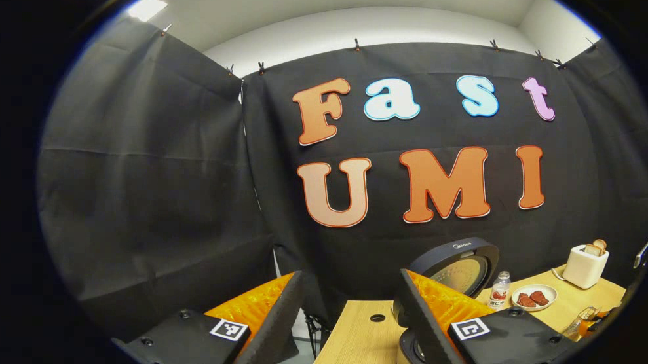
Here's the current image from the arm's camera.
how far apart the surface at [220, 179] and the surface at [473, 71]

48.4 in

How far is the surface at [473, 71] from where the picture was taken?

25.6 in

Let me know the depth of the surface at [513, 116].

23.0 in

Give the range difference of the surface at [468, 241] relative to the surface at [425, 287].

7.0 in

What's the distance to the surface at [220, 179] from the camera position?

30.1 in

